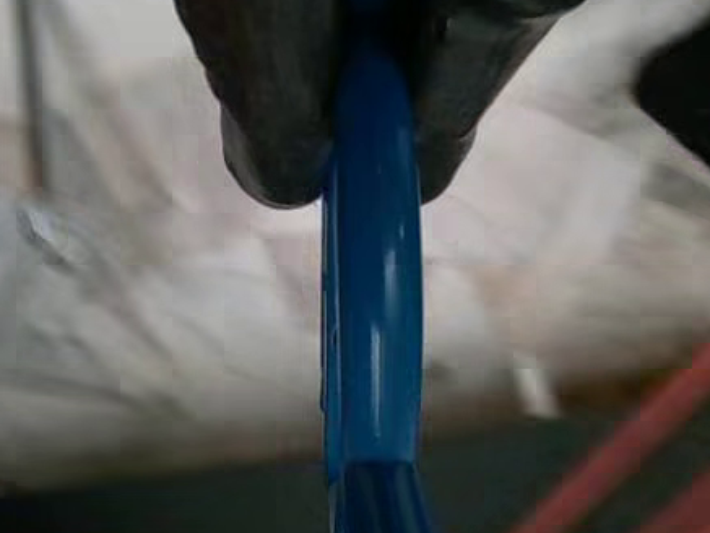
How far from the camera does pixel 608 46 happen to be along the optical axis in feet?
2.918

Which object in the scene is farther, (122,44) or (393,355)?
(122,44)

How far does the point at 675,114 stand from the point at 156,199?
762mm

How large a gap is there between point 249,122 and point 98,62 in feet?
2.956

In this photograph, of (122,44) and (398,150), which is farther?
(122,44)

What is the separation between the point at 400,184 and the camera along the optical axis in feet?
0.221

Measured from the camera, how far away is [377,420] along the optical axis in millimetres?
69

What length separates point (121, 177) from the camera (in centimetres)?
99.4

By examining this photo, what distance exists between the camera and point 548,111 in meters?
0.946

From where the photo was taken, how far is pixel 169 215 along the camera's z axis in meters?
1.049

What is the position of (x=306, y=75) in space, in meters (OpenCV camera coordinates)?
(-0.005, -0.019, 0.064)

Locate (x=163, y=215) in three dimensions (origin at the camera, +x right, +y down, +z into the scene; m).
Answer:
(-0.316, -0.085, 1.048)

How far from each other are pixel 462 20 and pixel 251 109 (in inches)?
0.92

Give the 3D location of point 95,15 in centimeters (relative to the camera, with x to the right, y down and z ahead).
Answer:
(-34.1, -33.0, 81.9)

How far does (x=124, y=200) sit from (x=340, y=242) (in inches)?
40.62

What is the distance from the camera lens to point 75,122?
92.3 centimetres

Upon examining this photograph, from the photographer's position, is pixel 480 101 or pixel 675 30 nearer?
pixel 480 101

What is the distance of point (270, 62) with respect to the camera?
0.061 meters

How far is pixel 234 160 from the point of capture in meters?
0.086
